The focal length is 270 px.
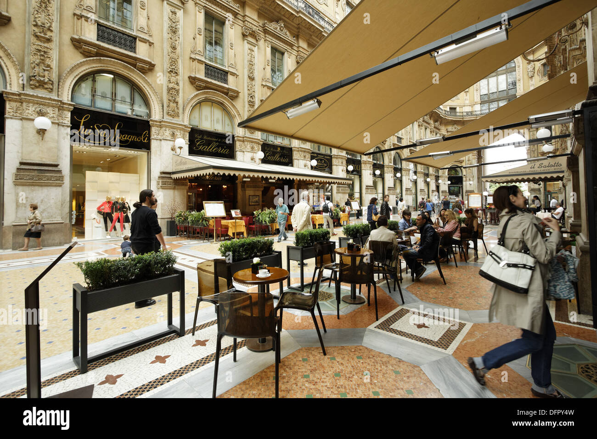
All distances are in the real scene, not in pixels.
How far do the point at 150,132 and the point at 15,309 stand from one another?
367 inches

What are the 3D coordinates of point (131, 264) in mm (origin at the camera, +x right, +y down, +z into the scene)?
(-1734, 464, 2801)

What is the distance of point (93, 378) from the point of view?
7.51 feet

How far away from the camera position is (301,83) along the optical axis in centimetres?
404

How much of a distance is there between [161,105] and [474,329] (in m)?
13.0

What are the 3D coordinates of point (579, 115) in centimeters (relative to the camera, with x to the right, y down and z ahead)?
(324, -119, 312)

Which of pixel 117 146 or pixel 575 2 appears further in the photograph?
pixel 117 146

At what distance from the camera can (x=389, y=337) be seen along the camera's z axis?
2.94m

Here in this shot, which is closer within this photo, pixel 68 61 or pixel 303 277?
pixel 303 277

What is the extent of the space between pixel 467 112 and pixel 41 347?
44.0 m

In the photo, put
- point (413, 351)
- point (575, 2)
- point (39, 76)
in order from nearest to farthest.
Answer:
point (413, 351) < point (575, 2) < point (39, 76)

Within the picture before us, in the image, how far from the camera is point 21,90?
825 centimetres

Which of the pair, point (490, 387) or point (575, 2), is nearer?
point (490, 387)

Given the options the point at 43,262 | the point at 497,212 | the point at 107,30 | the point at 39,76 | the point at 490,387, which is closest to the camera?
the point at 490,387

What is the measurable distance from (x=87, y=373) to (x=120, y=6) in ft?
45.3

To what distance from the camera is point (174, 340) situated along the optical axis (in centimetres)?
294

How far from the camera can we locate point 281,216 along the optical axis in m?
9.90

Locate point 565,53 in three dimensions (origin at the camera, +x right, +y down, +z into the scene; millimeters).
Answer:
(7901, -4899, 8000)

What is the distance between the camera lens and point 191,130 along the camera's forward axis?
41.1ft

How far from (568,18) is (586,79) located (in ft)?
6.59

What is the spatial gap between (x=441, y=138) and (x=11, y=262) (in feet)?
32.8

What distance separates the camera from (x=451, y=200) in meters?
34.4

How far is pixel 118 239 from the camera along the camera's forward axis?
35.0 feet
